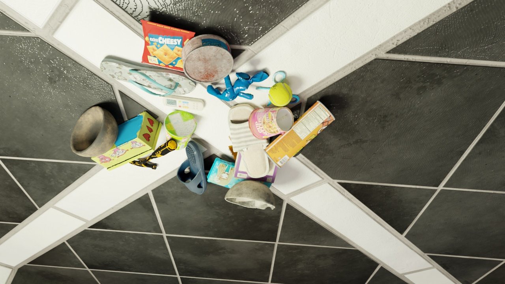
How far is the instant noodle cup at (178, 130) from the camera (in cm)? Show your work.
Edges: (180, 110), (180, 149)
Actual size across the view ≈ 12.5 cm
Size in pixels = 149 - 110 = 39 px
Focal length ≈ 360 px
Distance from the camera = focal length × actual size / size in pixels = 360 × 12.5 / 39 = 115.4 cm
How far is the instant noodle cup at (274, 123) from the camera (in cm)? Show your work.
Edges: (248, 123), (293, 123)
Actual size across the view ≈ 13.2 cm
Size in pixels = 293 - 248 = 45 px
Distance from the camera = focal length × actual size / size in pixels = 360 × 13.2 / 45 = 105.6 cm
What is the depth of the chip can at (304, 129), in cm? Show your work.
Edges: (271, 160), (328, 109)
Actual size across the view ≈ 22.3 cm
Size in pixels = √((328 - 271)² + (160 - 109)²) = 76 px
Distance from the camera = focal length × actual size / size in pixels = 360 × 22.3 / 76 = 105.6 cm
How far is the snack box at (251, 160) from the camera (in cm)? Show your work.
Edges: (234, 166), (277, 166)
Actual size across the view ≈ 14.5 cm
Size in pixels = 277 - 234 = 43 px
Distance from the camera = focal length × actual size / size in pixels = 360 × 14.5 / 43 = 121.4 cm
